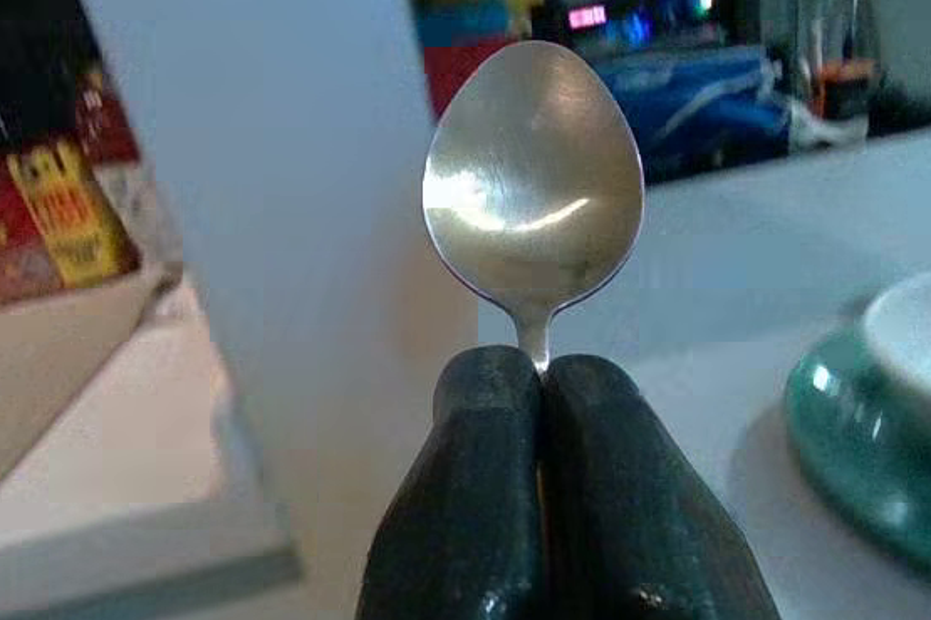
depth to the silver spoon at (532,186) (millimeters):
131
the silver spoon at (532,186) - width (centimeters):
4.5
